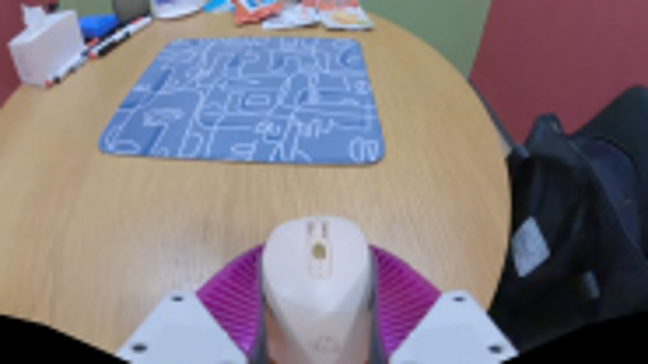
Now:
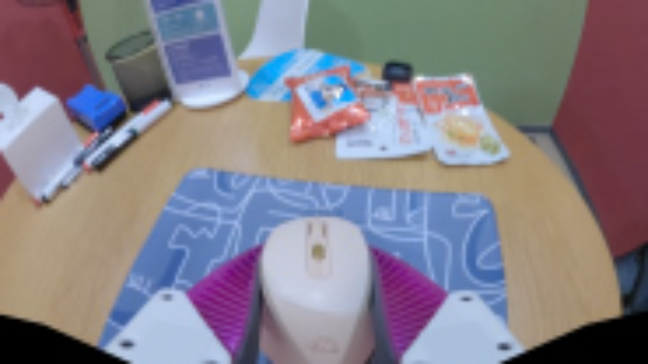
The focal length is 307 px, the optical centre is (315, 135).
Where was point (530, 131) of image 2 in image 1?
hidden
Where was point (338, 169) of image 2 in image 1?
[263, 33]
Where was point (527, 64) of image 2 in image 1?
[438, 20]
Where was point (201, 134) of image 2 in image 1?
[175, 29]
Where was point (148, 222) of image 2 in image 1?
[145, 67]
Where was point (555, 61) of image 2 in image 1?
[466, 17]
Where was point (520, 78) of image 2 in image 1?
[432, 33]
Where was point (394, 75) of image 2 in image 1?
out of view
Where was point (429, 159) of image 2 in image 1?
[320, 28]
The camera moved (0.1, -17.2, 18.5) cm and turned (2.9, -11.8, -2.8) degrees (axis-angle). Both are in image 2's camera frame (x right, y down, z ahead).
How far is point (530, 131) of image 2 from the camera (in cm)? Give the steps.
Same point in image 1: hidden, so can't triangulate
Estimated depth ≈ 133.9 cm
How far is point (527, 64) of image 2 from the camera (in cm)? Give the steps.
Same point in image 1: (438, 20)
Lens distortion: too large to triangulate
Estimated depth ≈ 111.0 cm
